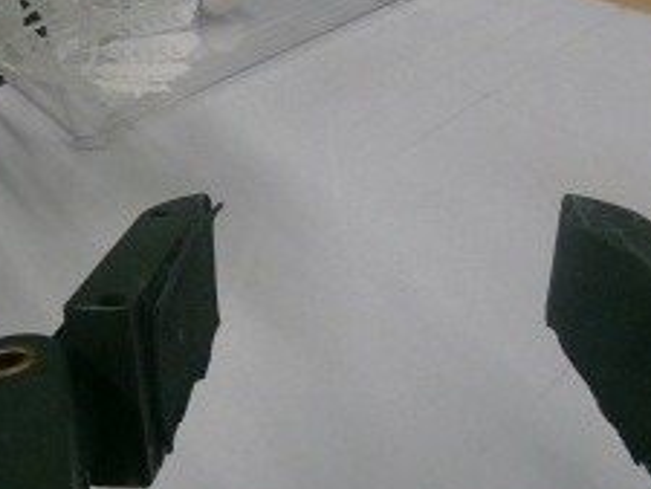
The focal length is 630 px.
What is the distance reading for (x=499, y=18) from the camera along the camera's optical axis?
0.384m

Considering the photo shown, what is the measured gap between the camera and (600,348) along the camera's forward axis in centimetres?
9.0

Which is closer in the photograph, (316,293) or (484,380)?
(484,380)

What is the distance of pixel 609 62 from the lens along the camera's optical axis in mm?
345

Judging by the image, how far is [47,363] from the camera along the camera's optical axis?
6.7cm

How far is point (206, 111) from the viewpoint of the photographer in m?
0.320

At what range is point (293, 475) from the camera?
0.185 m

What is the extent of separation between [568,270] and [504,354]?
0.395 feet

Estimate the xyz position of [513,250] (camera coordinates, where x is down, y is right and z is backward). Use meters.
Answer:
(0.002, 0.074, -0.246)

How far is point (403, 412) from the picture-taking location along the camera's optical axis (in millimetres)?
198

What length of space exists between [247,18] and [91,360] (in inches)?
12.38

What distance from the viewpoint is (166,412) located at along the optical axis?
0.077 meters

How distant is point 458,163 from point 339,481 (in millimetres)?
157

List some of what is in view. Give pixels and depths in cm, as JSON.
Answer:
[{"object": "tray", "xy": [331, 1], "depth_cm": 37.4}]

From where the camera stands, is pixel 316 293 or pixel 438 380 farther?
pixel 316 293

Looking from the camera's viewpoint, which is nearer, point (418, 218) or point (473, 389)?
point (473, 389)

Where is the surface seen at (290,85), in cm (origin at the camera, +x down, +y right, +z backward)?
(-8.6, -1.8, -33.6)

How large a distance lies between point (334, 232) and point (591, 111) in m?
0.155
